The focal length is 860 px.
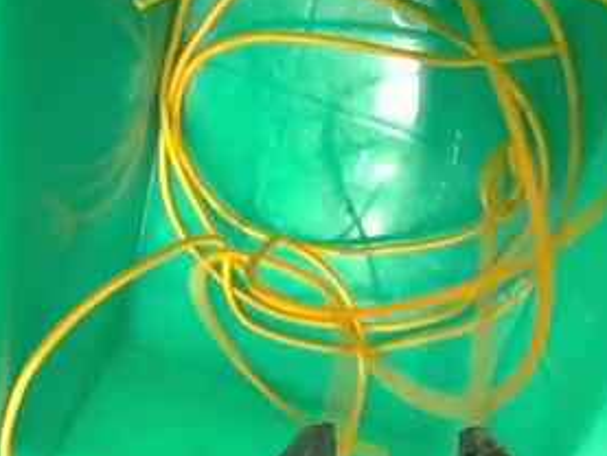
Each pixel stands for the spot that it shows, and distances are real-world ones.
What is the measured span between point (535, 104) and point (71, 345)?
13.4 cm

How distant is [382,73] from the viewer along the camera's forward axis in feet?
0.710

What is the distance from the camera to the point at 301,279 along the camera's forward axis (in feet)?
0.802

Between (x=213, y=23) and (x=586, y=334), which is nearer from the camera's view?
(x=586, y=334)

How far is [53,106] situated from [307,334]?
0.104 m

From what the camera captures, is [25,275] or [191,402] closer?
[25,275]

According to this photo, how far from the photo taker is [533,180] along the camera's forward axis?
0.211 metres

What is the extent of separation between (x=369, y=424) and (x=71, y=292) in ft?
0.308

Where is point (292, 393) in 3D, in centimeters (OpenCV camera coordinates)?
(-0.4, 5.1, 26.1)

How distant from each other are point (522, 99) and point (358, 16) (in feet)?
0.146

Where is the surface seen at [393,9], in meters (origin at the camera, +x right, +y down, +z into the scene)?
(0.022, -0.052, 0.210)

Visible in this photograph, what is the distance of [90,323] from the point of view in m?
0.237

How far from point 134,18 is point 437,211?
87 millimetres

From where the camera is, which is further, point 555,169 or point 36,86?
point 555,169

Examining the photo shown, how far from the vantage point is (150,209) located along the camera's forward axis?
0.249m

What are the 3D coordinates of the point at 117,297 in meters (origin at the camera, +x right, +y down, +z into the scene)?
(-0.053, 0.020, 0.250)

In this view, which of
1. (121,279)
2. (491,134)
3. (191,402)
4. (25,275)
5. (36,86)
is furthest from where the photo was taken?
(191,402)

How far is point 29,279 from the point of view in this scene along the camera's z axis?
0.195 meters

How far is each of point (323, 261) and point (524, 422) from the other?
73 mm

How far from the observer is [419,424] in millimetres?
247

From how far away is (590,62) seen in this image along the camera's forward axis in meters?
0.199

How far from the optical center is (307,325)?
0.252 metres

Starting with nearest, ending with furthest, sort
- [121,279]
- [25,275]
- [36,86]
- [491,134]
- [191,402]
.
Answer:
[36,86]
[25,275]
[491,134]
[121,279]
[191,402]
